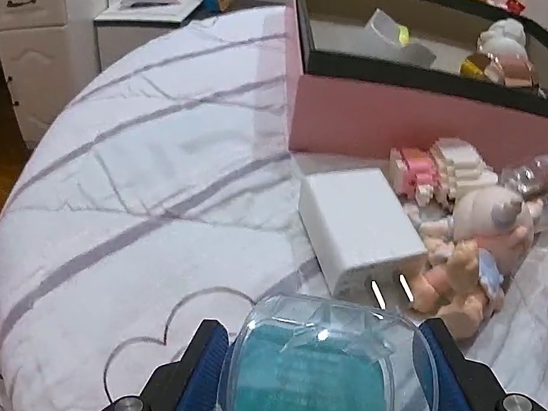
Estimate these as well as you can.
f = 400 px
(1) Does the white charger measure less than 0.061 metres in width?
(A) Yes
(B) No
Solution: (A)
(2) Judging by the image, which way, down or up, should the pink box at (x=351, y=102) go to reach the white charger?
(A) up
(B) down
Solution: (B)
(3) For horizontal centring in the photo, must the white charger travel left or right?
(A) right
(B) left
Solution: (B)
